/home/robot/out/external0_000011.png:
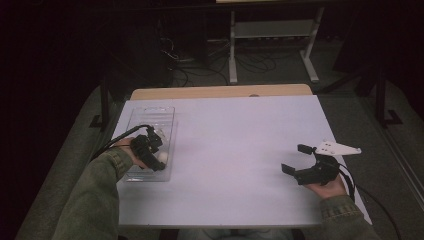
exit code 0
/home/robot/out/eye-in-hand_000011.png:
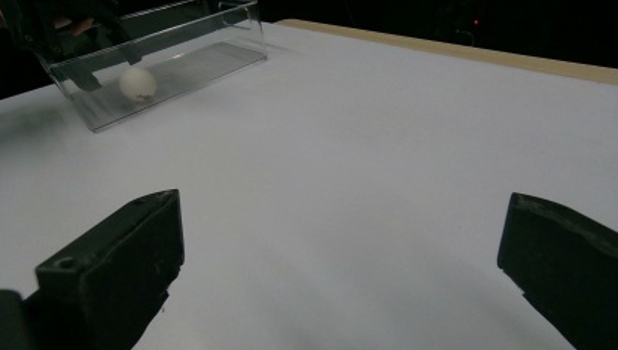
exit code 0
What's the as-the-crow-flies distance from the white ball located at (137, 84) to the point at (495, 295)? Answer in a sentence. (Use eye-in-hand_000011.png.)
I get 40 cm.
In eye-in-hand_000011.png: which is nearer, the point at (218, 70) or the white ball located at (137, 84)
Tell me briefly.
Should be the white ball located at (137, 84).
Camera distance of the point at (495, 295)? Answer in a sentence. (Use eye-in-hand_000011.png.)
I'd estimate 17 cm.
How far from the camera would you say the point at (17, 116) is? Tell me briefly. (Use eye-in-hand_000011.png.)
Looks like 42 cm.
